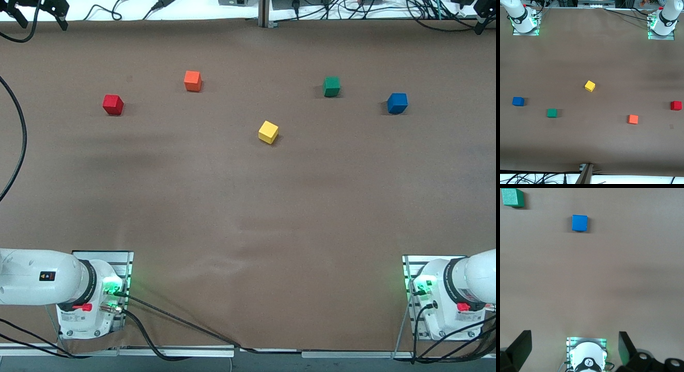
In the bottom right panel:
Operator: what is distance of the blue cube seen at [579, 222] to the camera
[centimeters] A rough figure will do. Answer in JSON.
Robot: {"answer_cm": 50}
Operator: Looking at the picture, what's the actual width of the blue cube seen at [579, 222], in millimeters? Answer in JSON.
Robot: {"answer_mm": 53}
